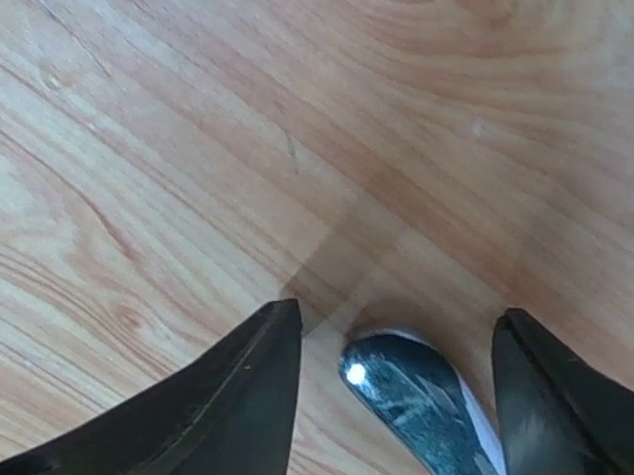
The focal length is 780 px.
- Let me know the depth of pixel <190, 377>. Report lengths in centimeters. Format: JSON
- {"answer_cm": 10.9}
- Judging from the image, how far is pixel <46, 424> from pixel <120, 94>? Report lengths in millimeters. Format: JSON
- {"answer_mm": 75}
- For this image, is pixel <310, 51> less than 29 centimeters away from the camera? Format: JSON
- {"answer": true}
